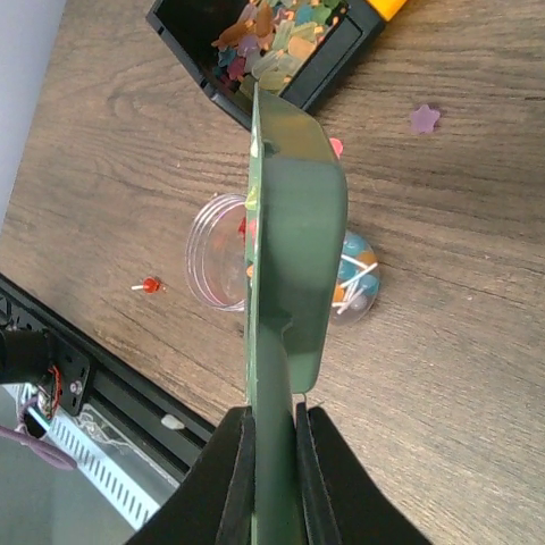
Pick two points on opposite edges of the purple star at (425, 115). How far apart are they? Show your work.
Real span ≈ 2.0 cm
Edges: (425, 105), (425, 133)
Span in pixels = 133 - 105 = 28 px
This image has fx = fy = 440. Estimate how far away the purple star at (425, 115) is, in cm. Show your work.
Depth = focal length · real span / span in pixels = 440 · 2.0 / 28 = 31.4 cm
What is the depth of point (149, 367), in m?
0.447
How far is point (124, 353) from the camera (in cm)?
47.4
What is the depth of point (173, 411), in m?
0.417
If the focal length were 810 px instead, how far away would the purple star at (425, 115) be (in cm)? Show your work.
Depth = focal length · real span / span in pixels = 810 · 2.0 / 28 = 57.9 cm
